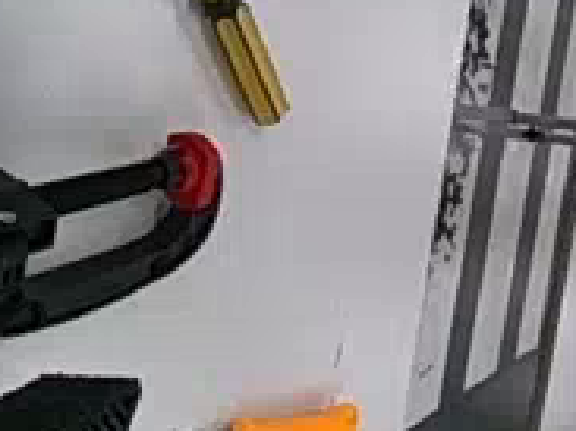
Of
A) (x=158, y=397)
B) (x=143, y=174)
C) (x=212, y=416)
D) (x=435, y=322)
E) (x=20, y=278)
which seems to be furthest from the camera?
(x=435, y=322)

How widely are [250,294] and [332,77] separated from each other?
135mm

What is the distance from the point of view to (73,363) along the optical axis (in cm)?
28.7

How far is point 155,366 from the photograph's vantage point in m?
0.326

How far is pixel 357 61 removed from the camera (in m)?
0.423

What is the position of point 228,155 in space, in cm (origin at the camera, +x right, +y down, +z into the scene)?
(-2.8, -3.0, 34.0)

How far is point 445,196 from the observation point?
2572 mm

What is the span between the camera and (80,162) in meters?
0.271

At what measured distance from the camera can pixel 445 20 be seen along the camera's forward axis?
1.708ft

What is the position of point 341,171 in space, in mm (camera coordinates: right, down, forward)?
(35, -28, 431)

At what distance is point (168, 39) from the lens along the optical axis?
294 mm

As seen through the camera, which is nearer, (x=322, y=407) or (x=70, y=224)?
(x=70, y=224)

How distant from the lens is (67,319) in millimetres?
264

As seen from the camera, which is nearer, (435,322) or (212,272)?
(212,272)

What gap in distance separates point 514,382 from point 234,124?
4.078 meters

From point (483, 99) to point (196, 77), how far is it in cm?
261.8

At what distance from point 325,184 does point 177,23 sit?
0.502 ft

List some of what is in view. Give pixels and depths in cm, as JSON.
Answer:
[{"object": "black clamp", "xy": [96, 272], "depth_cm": 27.0}]
